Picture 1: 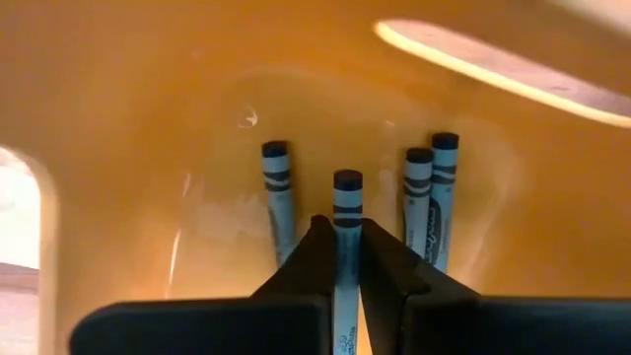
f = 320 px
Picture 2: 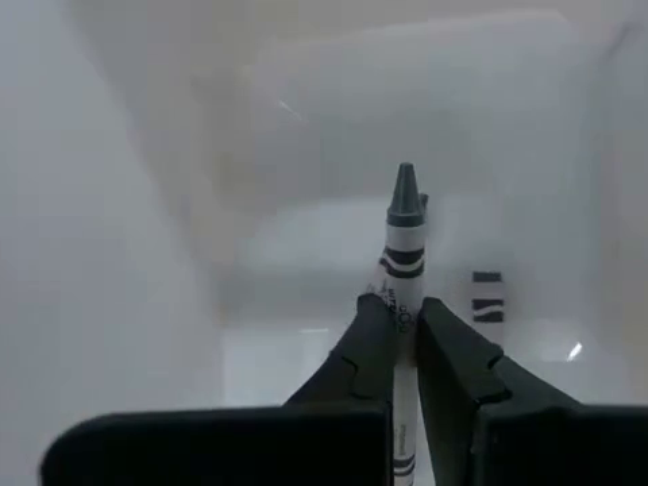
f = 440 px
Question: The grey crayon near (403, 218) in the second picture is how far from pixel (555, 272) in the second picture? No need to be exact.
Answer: I'd say 58 mm.

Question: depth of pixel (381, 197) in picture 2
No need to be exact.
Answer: The camera is 137 mm from pixel (381, 197) in picture 2.

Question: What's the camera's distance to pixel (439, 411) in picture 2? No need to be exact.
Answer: I'd say 76 mm.

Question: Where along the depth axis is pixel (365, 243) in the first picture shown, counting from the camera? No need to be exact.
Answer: The depth is 87 mm.

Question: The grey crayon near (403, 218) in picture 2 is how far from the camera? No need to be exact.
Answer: I'd estimate 88 mm.

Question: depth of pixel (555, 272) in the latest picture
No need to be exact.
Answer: I'd estimate 116 mm.

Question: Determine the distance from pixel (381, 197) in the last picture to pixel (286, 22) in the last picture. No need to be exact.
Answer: Looks like 69 mm.

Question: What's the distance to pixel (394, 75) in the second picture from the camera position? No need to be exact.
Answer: Approximately 137 mm.

